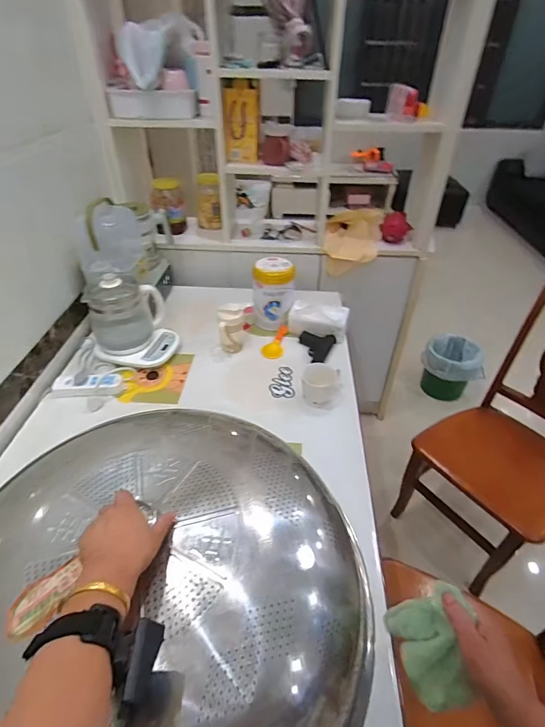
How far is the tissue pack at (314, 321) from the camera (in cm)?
119.2
